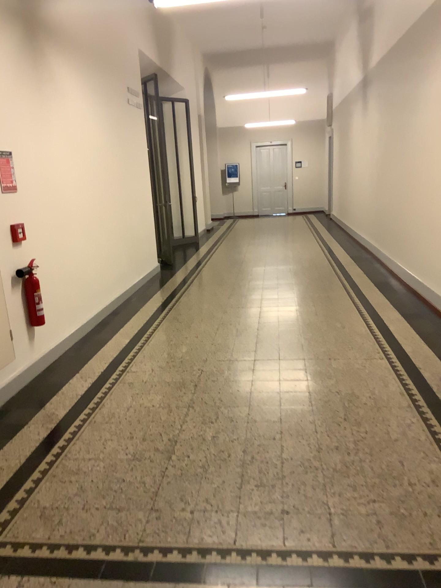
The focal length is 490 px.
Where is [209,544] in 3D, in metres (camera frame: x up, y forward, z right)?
(-1.05, 1.99, -0.04)

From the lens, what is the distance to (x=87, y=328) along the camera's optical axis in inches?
195

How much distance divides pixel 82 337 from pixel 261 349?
179cm

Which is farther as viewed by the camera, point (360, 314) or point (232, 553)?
point (360, 314)

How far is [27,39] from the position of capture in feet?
13.2

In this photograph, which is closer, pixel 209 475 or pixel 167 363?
pixel 209 475

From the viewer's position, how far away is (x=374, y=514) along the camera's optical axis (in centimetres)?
211

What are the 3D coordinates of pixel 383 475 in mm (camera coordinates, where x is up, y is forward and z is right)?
(-914, 2367, 798)

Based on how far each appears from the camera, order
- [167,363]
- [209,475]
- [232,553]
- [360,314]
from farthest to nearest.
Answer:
[360,314], [167,363], [209,475], [232,553]

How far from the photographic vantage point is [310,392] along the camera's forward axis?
3.29 m

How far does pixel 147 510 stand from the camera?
221 cm

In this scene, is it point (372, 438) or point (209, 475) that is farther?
point (372, 438)

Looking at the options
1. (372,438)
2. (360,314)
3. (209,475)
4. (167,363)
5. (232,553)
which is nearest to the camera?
(232,553)

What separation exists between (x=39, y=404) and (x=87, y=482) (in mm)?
1109

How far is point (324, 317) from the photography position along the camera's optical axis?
4.82 metres

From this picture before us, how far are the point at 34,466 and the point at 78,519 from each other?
22.0 inches

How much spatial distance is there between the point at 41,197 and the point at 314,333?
8.76 feet

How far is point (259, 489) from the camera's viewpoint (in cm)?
232

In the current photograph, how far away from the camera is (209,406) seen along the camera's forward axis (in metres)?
3.17

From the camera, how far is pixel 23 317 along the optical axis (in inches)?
150

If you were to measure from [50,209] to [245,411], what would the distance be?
8.32ft

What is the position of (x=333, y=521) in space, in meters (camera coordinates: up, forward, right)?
(-1.00, 2.09, 0.49)

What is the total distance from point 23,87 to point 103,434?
2.78 metres
